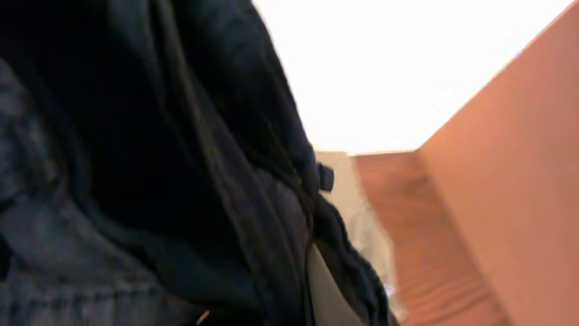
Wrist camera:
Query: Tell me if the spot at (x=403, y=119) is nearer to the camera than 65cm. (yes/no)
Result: Yes.
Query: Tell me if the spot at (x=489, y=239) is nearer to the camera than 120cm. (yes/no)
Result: Yes.
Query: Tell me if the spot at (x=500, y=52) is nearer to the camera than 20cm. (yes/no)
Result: No.
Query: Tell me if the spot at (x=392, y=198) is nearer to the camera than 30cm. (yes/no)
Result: No.
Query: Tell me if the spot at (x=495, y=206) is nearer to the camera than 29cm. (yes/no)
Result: No.
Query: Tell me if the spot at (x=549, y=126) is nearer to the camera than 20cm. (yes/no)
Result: No.
